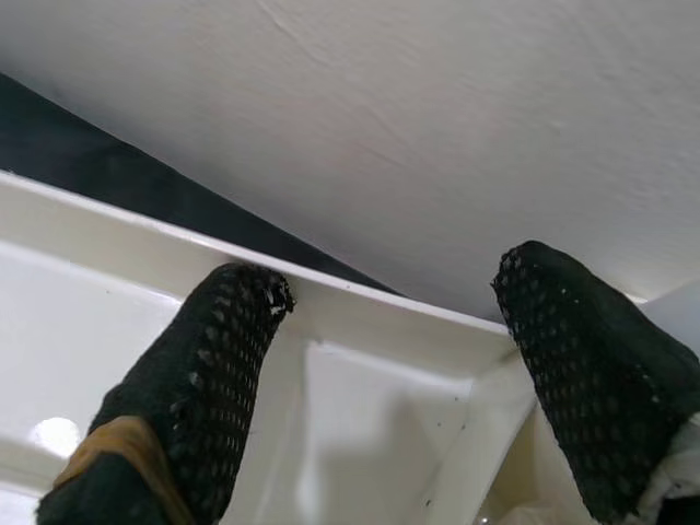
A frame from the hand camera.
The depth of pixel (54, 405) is 4.9 inches.
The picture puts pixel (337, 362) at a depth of 5.1 inches.
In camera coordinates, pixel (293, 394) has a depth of 5.1 inches.
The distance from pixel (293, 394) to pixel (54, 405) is 2.7 inches.
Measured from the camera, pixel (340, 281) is 4.0 inches away.
